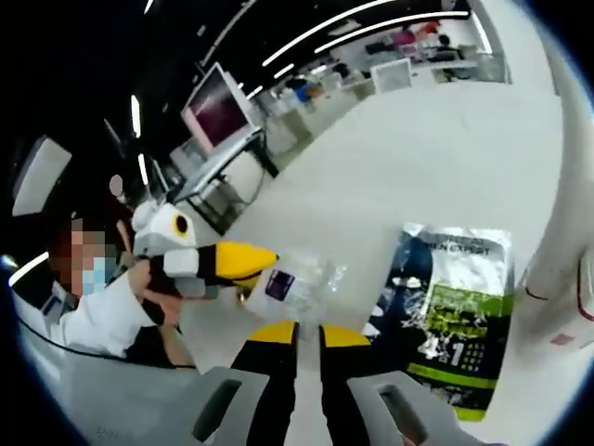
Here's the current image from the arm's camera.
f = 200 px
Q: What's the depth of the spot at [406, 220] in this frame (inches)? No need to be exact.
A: 8 inches.
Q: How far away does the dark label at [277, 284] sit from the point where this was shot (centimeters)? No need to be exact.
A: 14 centimeters.
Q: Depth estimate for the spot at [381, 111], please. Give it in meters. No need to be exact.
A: 0.52 meters.
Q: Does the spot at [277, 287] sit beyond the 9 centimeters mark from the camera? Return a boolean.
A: True
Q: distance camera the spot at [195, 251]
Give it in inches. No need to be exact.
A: 6 inches.
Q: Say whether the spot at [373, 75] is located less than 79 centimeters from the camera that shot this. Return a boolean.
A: False
